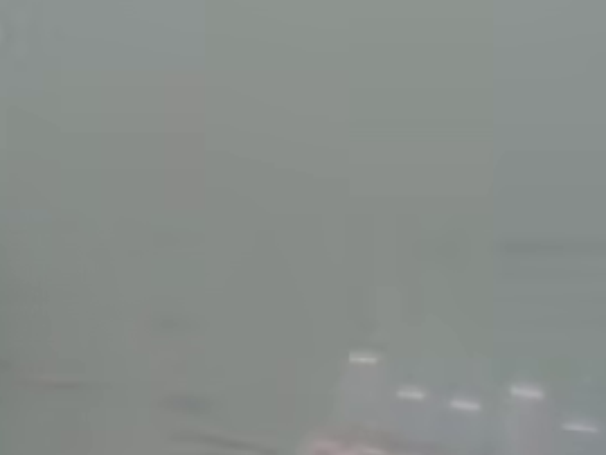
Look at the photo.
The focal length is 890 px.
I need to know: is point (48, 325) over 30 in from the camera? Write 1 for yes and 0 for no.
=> 0
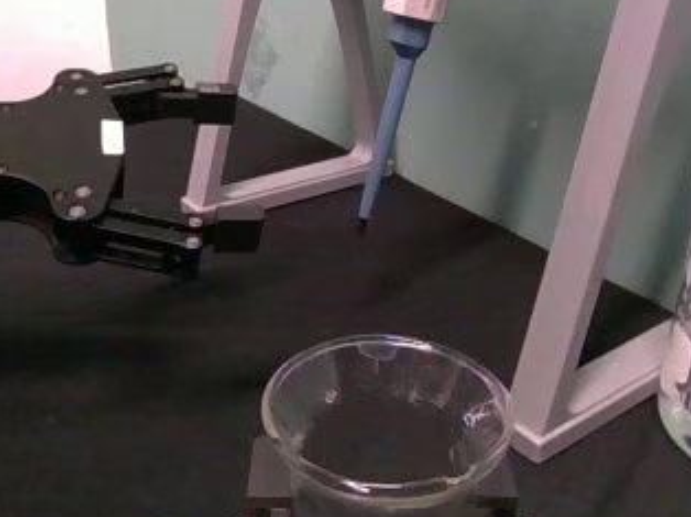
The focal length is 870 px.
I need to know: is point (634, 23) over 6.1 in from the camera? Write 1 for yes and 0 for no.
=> 1
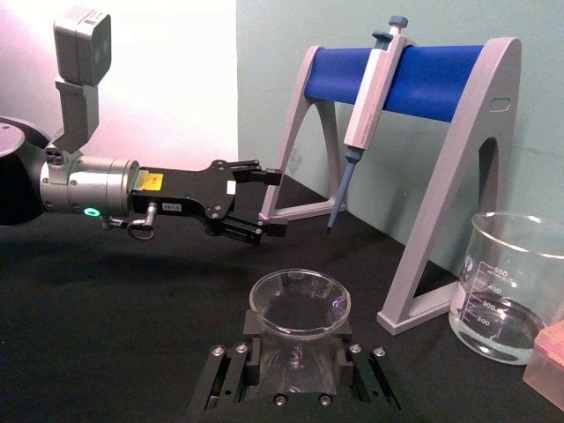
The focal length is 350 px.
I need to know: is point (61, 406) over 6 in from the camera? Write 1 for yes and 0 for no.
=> 1
